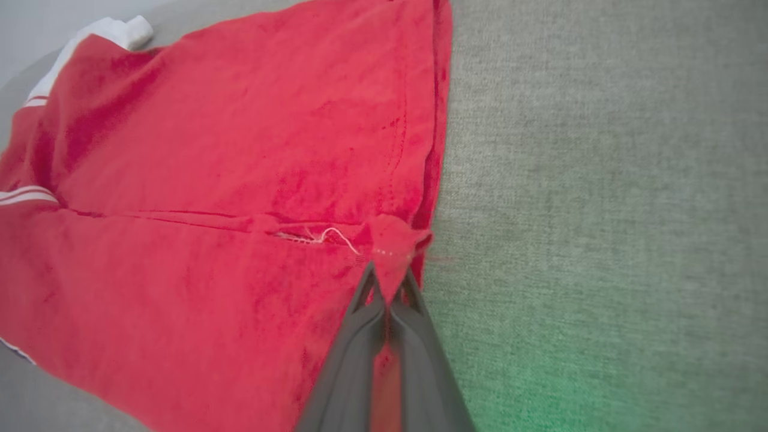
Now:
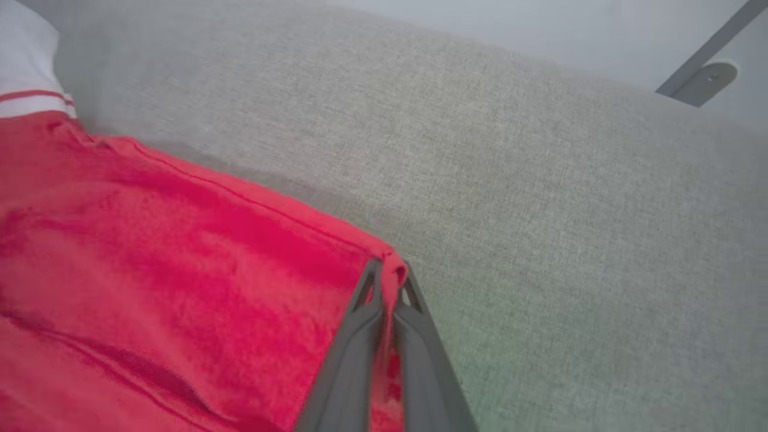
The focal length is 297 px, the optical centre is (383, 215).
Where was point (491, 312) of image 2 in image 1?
[534, 133]
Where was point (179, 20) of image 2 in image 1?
[170, 18]
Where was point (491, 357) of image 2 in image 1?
[550, 183]
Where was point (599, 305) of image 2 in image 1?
[687, 83]
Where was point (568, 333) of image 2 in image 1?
[654, 126]
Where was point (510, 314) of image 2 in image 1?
[561, 128]
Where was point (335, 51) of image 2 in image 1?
out of view
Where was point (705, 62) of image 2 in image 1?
out of view
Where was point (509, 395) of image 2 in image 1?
[590, 222]
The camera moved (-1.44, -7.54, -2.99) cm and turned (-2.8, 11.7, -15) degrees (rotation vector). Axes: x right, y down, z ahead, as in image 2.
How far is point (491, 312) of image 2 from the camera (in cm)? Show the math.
Match in image 1: (534, 133)
Lens distortion: small
Corrected for the turn = (534, 133) rotated by (2.8, -11.7, 15) degrees = (482, 156)
Shift in y = 156 - 312 = -156 px
Pixels from centre = 156 - 215 = -59 px
Depth = (focal length * move down - pixels from centre * move ahead) / shift = (297 * (-7.54) - (-59) * (-2.99)) / (-156) = (-2239.38 - 176.41) / (-156) = -2415.79 / (-156) = 15.5 cm
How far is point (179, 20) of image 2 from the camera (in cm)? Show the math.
Match in image 1: (170, 18)
Lens distortion: too large to triangulate
Estimated depth ~ 23.4 cm
